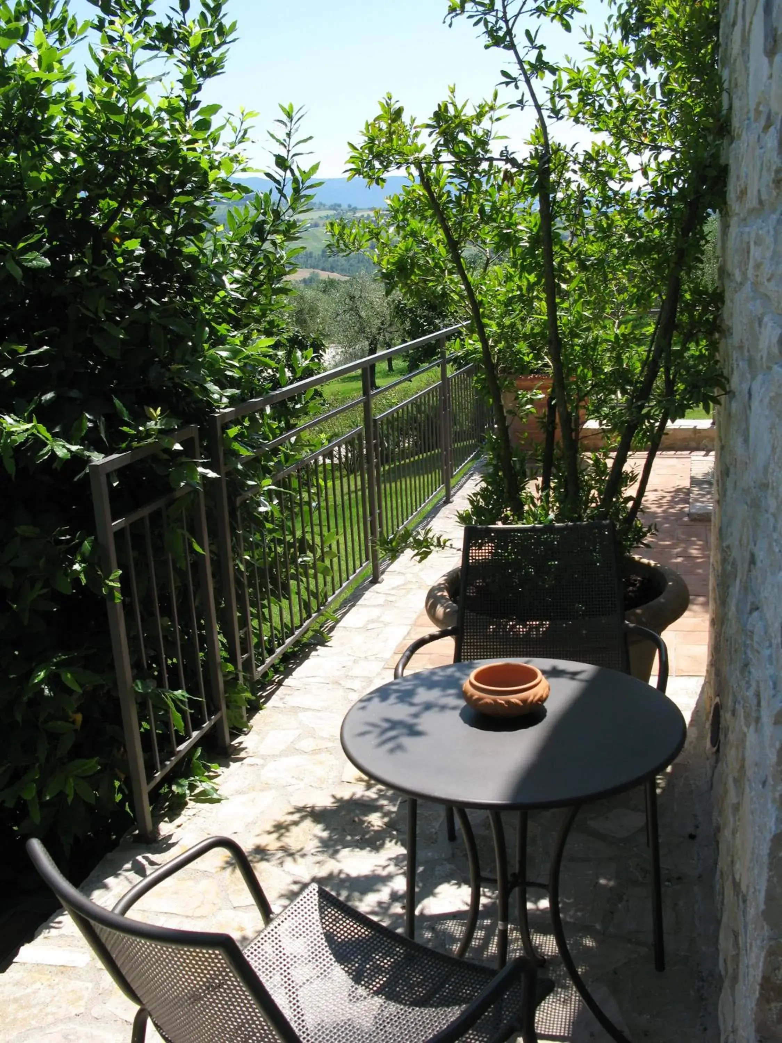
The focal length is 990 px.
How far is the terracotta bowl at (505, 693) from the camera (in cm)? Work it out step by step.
Edges: (462, 690), (549, 690)
Actual size ≈ 20.4 cm
Size in pixels = 549 - 462 = 87 px
Depth = focal length * actual size / size in pixels = 990 * 20.4 / 87 = 232.1 cm
